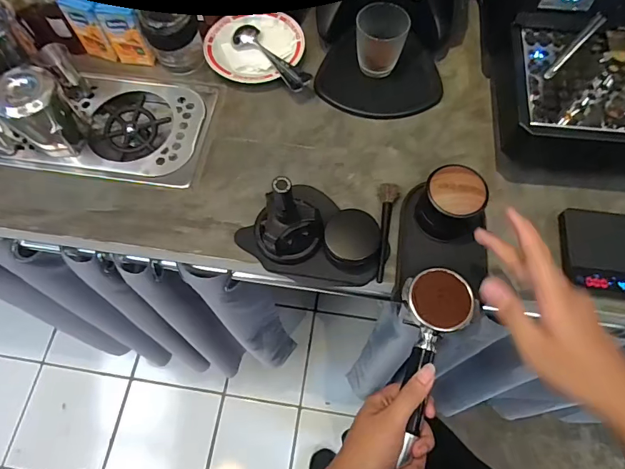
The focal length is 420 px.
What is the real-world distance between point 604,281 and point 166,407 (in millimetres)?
1833

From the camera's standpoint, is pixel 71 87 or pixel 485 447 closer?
pixel 71 87

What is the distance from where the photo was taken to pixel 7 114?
1.598 feet

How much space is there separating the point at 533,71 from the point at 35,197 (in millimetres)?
620

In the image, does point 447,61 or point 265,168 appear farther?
point 447,61

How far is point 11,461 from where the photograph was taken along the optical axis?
125.2 centimetres

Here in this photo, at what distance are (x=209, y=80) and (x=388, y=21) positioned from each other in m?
0.26

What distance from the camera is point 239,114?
1.856 ft

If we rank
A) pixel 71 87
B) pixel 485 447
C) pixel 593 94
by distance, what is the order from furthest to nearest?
pixel 485 447 > pixel 71 87 > pixel 593 94

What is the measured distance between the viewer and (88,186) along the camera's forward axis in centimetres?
52.8

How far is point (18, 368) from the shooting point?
1.35m

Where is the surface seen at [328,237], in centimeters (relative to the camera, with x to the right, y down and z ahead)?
(1.8, 0.3, 45.6)

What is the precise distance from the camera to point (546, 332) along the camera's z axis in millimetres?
330

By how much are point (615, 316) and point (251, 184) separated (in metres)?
0.45

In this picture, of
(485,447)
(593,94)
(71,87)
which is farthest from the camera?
(485,447)

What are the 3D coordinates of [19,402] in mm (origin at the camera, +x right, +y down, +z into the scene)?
(-924, 531, 1320)

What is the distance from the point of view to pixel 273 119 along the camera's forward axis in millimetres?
567

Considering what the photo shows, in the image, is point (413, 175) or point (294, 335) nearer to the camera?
point (413, 175)

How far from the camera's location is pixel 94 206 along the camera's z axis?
0.52 meters

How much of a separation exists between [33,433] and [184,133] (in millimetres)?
1240

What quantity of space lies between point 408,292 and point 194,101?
0.39m

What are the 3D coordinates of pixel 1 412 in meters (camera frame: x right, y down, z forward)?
(-0.978, 0.561, 1.316)

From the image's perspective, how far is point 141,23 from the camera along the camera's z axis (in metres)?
0.55
